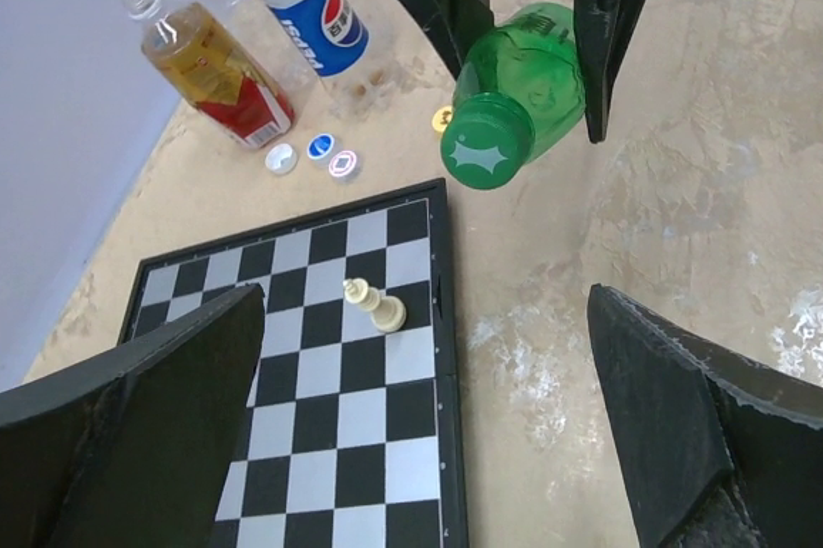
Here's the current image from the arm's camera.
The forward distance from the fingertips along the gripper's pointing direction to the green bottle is nine centimetres.
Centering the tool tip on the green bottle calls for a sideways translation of three centimetres to the right.
